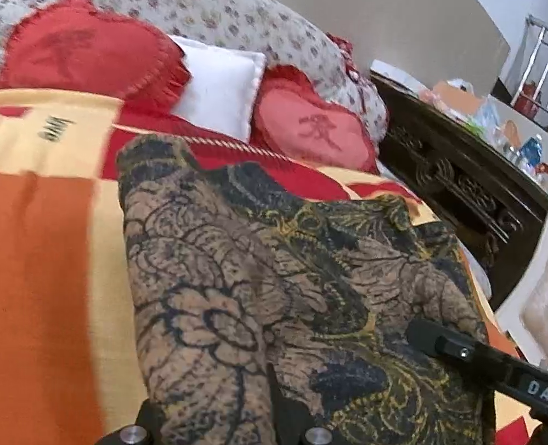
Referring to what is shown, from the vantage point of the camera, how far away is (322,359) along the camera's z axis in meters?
0.15

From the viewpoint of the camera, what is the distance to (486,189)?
97.9 cm

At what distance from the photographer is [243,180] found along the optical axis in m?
0.21

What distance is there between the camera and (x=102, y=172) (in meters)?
0.25

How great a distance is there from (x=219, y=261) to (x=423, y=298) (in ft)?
0.51

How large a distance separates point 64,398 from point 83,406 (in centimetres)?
1.2

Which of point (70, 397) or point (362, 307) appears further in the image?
point (362, 307)

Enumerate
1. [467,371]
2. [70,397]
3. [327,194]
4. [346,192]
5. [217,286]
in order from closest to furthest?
1. [217,286]
2. [70,397]
3. [467,371]
4. [327,194]
5. [346,192]

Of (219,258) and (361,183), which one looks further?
(361,183)

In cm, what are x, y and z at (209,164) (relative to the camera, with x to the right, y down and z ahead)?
(-6.6, -6.2, 34.4)

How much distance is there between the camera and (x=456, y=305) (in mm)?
194

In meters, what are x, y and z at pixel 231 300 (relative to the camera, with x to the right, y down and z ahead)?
(-0.013, 0.024, 0.100)

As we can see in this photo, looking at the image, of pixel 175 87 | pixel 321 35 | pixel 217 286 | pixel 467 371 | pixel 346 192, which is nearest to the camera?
pixel 217 286

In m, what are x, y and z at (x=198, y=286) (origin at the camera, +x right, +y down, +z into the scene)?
(-0.023, 0.019, 0.100)

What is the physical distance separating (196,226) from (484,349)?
170 millimetres

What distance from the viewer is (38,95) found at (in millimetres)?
330

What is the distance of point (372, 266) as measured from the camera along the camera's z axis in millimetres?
213

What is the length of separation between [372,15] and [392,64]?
10.89 inches

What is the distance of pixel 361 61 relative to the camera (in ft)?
4.46

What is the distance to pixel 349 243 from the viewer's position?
0.711 feet

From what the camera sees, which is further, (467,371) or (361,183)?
(361,183)

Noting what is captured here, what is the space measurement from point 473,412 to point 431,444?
50mm

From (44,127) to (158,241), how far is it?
0.25 meters
